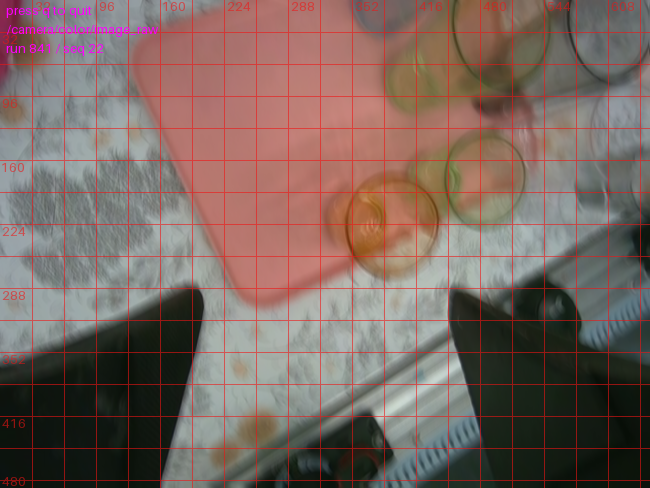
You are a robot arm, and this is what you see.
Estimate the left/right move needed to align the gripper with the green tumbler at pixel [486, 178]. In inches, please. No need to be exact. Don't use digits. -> seven inches to the right
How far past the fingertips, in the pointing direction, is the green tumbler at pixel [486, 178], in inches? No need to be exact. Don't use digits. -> nine inches
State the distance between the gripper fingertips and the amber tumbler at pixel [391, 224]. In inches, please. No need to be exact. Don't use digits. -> eleven inches
